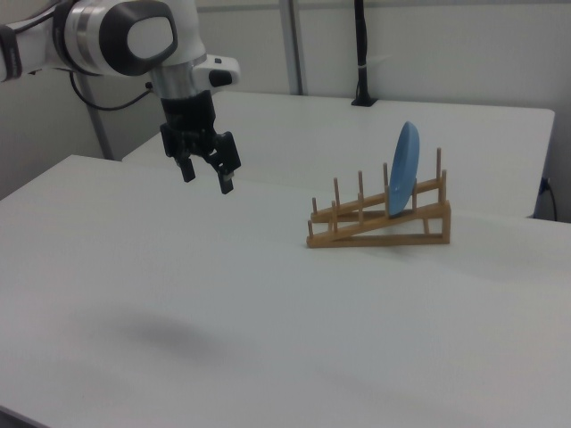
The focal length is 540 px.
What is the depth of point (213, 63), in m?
0.78
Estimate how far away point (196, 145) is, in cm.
83.3
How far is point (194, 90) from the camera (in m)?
0.78
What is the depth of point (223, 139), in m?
0.81
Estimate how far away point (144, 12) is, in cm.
67.0
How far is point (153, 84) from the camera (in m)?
0.79
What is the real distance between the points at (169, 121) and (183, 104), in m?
0.04
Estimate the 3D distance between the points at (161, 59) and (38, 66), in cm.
15.8
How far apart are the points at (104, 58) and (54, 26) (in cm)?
9.9
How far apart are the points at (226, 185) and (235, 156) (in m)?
0.05
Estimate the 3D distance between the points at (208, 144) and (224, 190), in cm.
8.0
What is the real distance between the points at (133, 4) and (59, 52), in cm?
12.5
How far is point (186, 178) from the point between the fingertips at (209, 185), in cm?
4.5
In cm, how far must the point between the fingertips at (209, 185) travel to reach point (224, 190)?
5.1
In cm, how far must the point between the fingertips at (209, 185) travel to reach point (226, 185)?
5.5
